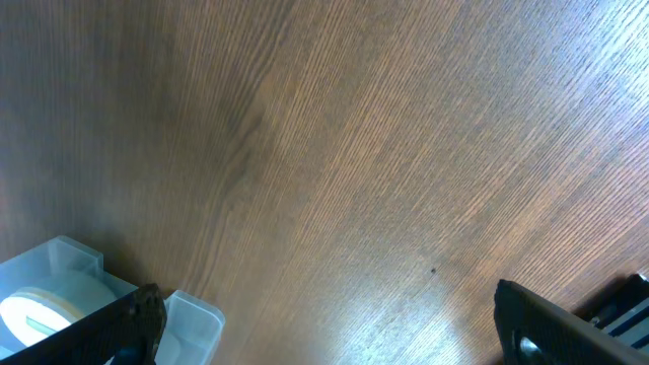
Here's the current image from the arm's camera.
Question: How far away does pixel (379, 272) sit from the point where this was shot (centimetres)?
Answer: 31.2 cm.

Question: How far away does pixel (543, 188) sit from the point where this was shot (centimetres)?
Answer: 24.3 cm.

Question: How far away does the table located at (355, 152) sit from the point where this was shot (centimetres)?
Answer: 26.8 cm.

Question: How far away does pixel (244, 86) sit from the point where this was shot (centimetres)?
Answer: 26.8 cm.

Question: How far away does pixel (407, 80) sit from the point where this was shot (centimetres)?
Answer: 23.5 cm.

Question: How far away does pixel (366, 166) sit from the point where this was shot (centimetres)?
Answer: 27.0 cm.

